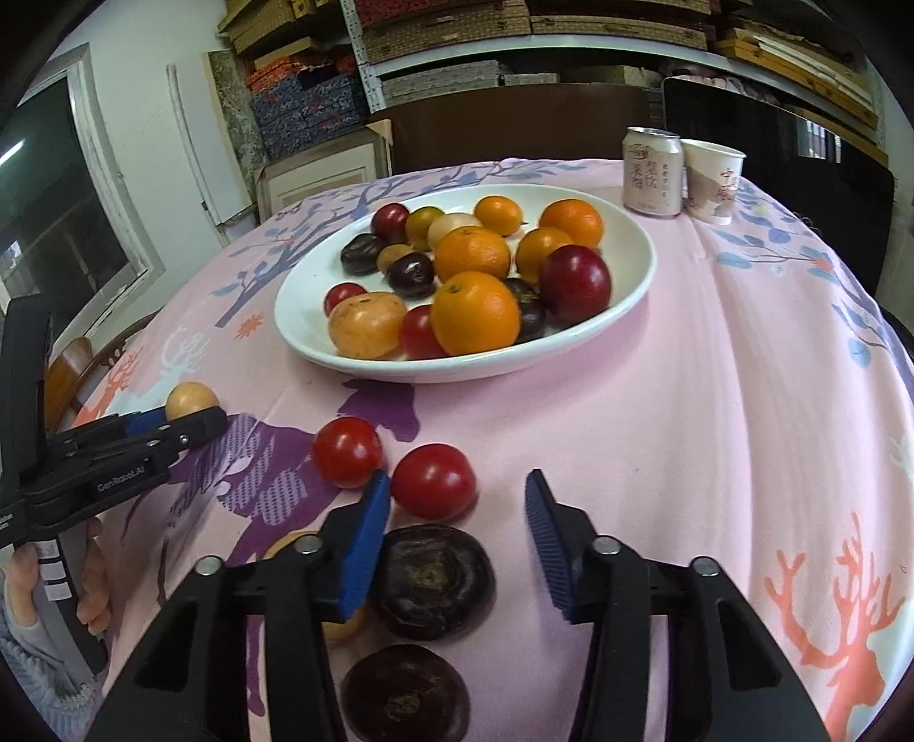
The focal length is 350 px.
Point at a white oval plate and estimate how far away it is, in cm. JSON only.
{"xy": [629, 256], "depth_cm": 19.4}
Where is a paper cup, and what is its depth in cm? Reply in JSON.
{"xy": [712, 166], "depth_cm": 22.0}
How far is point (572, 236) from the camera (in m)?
0.205
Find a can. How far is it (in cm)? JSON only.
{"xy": [652, 189], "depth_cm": 26.4}
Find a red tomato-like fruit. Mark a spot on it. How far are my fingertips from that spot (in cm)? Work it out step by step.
Where the fingertips would meet: at (462, 486), depth ~ 12.9 cm
Red tomato-like fruit: at (433, 483), depth ~ 11.9 cm
Forward = object depth - fingertip depth = 11.9 - 12.9 = -1.0 cm
Right of the fingertips ~ -1.0 cm
Down from the fingertips ~ -0.4 cm
Distance = sqrt(forward**2 + right**2 + down**2) = sqrt((-1.0)**2 + (-1.0)**2 + (-0.4)**2) = 1.5 cm
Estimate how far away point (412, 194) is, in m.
0.415
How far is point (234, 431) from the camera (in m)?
0.187
